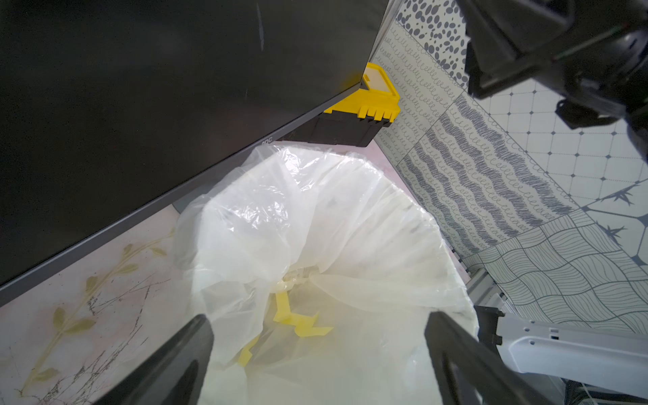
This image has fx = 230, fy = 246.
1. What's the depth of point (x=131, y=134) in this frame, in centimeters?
Roughly 16.1 centimeters from the viewpoint.
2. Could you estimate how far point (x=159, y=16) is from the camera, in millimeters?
That's 137 millimeters.
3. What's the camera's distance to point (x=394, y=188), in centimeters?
Around 23.9 centimeters.
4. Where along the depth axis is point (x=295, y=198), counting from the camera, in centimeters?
Looks like 20.6 centimeters.
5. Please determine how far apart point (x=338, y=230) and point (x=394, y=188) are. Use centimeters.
Close to 8.4 centimeters.
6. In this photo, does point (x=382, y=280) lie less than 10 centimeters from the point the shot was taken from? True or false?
false
